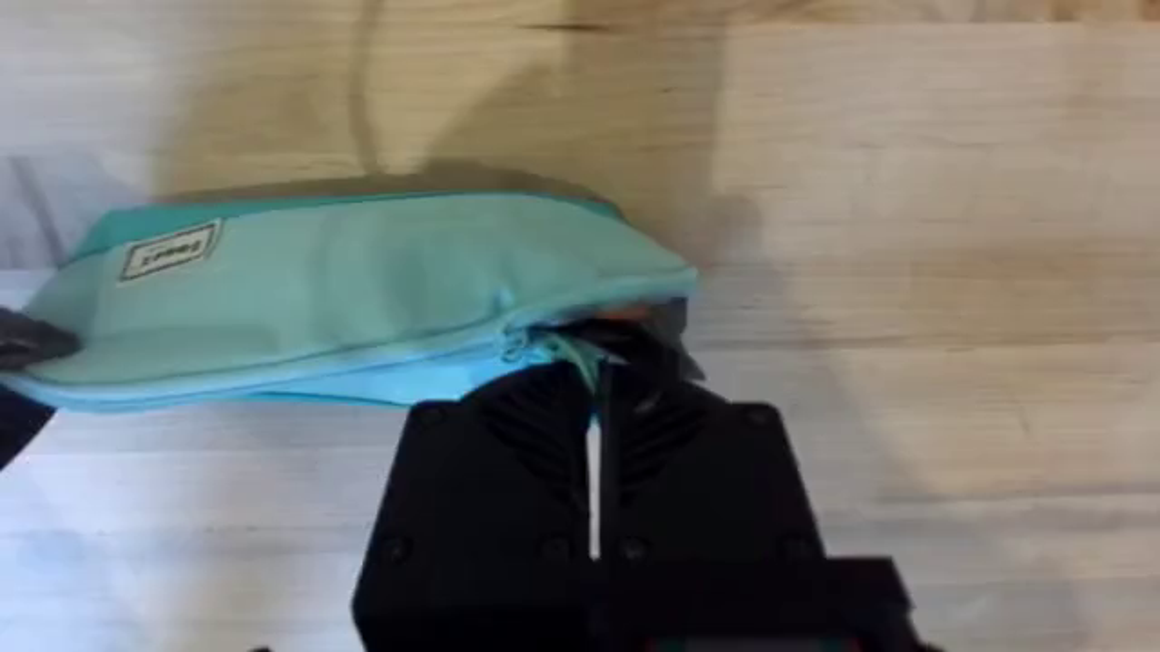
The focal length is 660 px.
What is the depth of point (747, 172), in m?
0.268
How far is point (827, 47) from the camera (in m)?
0.250
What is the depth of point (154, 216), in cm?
25.1
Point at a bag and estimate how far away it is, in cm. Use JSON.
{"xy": [363, 288], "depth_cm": 20.7}
